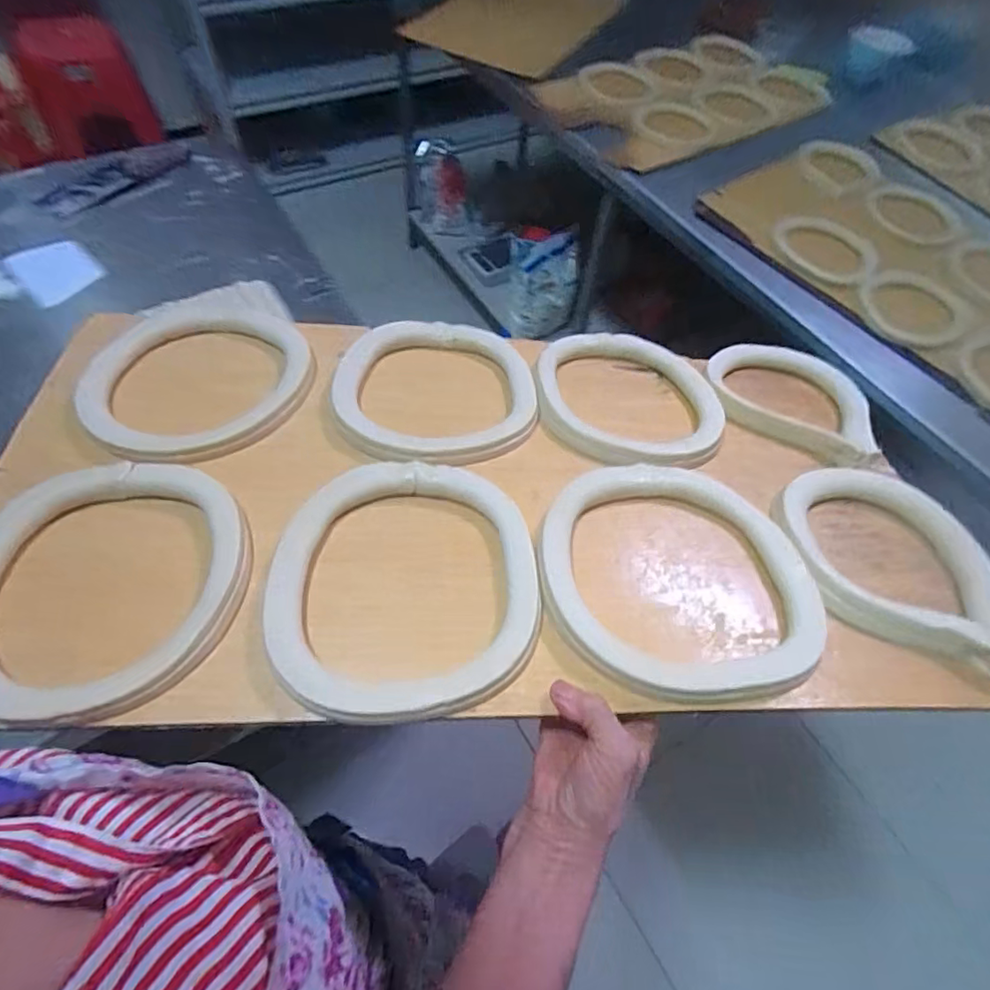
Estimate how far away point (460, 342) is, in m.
0.520
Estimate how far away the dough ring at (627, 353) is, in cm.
54.8
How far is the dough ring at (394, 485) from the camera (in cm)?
40.7
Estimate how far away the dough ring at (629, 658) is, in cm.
42.0
